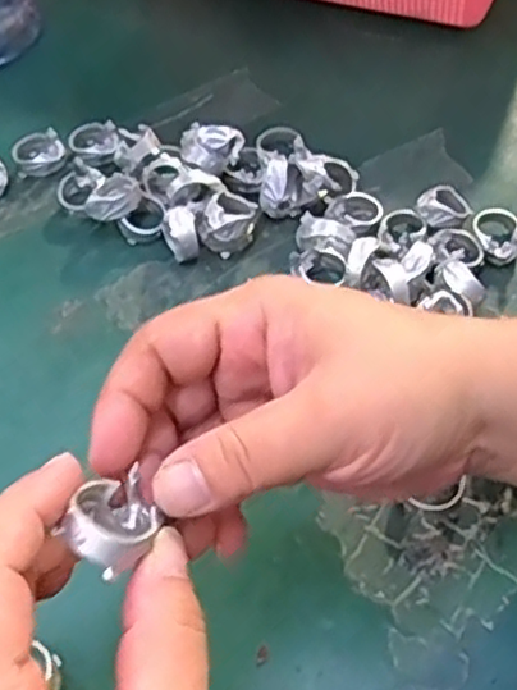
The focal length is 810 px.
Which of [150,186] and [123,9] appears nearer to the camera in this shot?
[150,186]

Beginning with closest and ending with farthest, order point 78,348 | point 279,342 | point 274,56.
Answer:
1. point 279,342
2. point 78,348
3. point 274,56

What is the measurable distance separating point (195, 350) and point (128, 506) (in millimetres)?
48

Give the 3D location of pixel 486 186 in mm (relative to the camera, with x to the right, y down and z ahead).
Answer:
(120, -83, 419)

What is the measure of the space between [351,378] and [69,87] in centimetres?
34.2

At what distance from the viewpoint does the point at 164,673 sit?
0.675 feet

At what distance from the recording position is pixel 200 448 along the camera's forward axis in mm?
230

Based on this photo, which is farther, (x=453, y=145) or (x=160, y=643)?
(x=453, y=145)

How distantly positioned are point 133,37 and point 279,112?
0.412 ft

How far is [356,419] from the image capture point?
0.223m

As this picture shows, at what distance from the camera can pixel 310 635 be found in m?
0.308

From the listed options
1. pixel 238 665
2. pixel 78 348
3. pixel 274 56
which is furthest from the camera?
pixel 274 56

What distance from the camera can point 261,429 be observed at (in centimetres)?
22.7

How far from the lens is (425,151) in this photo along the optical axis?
441mm

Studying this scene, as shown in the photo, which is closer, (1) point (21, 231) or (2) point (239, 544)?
(2) point (239, 544)

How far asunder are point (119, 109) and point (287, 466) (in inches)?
12.35

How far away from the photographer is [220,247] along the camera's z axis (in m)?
0.404

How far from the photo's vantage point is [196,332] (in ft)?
0.785

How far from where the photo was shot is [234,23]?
514mm

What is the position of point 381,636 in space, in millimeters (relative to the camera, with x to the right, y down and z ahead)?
(45, 106, 306)

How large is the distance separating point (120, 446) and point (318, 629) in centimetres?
12.1

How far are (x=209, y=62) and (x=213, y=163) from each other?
11.7 cm

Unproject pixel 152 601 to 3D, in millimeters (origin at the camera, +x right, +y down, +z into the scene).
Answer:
(-26, 64, 214)
